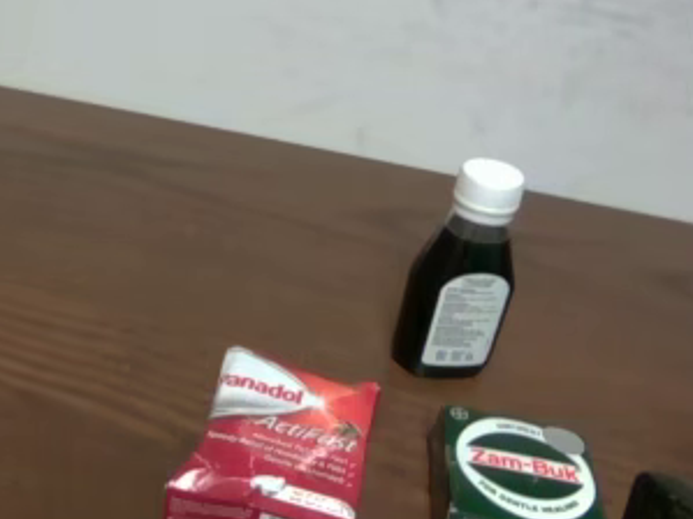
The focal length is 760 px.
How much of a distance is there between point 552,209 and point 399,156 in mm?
124

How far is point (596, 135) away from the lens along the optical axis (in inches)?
23.26

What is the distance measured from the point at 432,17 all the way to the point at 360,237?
179 millimetres

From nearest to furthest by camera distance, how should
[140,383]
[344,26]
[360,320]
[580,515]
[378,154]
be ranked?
[580,515] → [140,383] → [360,320] → [344,26] → [378,154]

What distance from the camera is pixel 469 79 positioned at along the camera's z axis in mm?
582

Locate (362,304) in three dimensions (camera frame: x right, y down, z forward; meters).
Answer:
(0.008, 0.026, 0.445)

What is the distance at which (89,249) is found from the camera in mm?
445

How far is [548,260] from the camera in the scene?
528mm

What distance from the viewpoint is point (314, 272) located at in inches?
18.35

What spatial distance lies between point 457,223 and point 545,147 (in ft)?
0.89

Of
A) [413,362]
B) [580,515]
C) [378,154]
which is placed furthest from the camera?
[378,154]

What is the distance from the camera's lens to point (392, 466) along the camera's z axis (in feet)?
1.11

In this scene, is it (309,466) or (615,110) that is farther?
(615,110)

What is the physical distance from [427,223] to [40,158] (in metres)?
0.29

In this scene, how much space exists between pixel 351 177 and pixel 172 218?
15.9 centimetres

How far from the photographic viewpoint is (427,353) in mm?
383

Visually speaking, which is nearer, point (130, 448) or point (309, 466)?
point (309, 466)

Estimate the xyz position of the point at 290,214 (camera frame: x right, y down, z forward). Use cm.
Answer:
(-4.0, -3.2, 52.3)

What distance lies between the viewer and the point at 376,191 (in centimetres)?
57.8

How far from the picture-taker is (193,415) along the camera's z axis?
1.125 feet

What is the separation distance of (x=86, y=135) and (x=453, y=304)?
0.36 m

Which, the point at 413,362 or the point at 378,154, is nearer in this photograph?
the point at 413,362

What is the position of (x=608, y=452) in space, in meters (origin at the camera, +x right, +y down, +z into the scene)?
(0.122, 0.091, 0.374)
